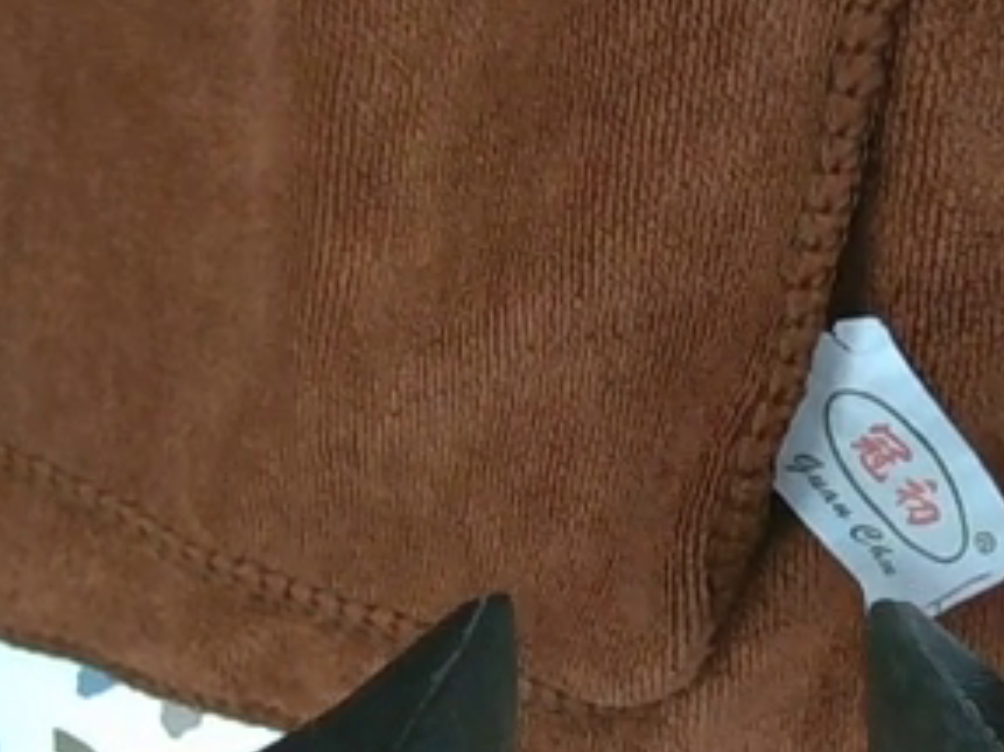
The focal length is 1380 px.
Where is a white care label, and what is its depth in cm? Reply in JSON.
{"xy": [876, 473], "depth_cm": 17.0}
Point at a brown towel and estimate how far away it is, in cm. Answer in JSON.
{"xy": [246, 124], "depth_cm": 18.2}
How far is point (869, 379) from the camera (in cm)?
16.6
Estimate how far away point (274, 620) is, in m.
0.216
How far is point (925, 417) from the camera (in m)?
0.164
